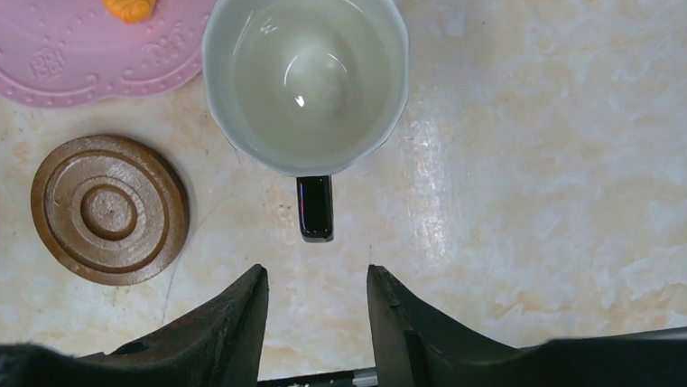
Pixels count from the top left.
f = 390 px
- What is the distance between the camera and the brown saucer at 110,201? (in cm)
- 27.6 cm
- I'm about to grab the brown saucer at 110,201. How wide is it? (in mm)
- 111 mm
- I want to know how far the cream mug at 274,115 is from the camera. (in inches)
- 6.9 in
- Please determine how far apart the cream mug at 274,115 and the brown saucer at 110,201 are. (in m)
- 0.169 m
